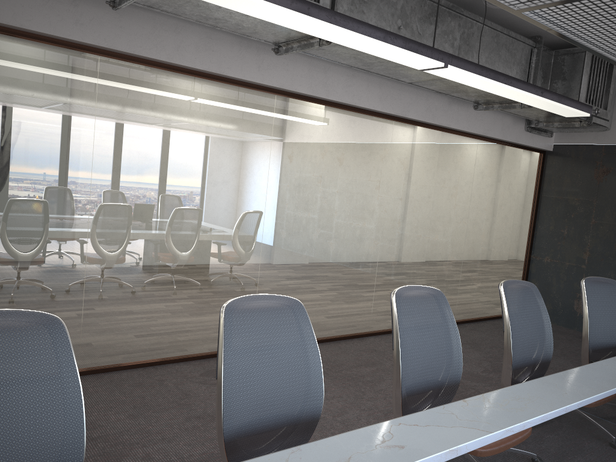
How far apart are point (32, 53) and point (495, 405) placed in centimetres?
356

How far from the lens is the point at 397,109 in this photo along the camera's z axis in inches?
221

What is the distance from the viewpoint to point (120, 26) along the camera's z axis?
3.80 m

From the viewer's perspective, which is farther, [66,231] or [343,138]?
[343,138]

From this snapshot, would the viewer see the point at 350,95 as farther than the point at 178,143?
Yes

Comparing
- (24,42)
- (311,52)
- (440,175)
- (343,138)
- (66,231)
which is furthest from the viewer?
(440,175)

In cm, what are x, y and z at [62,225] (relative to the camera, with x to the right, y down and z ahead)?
(-178, -4, 386)

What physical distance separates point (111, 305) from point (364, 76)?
3.16m

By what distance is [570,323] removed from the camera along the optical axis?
290 inches

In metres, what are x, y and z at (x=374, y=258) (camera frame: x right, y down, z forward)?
(0.73, 0.31, 5.88)

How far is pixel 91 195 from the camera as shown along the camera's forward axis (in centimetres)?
395

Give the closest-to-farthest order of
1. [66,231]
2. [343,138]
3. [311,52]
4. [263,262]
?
[66,231] < [311,52] < [263,262] < [343,138]

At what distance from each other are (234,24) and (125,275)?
2071 mm

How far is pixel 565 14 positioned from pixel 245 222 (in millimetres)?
3360

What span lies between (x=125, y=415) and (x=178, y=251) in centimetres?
141

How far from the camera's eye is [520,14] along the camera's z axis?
1.84 meters

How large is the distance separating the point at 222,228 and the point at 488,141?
394 centimetres

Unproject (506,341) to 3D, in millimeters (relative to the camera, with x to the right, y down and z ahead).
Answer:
(1158, 645, 3117)

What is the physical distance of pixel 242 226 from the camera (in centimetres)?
479

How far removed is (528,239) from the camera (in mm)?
7790

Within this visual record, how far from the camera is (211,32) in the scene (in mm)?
4229

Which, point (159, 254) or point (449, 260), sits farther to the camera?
point (449, 260)

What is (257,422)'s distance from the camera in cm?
203
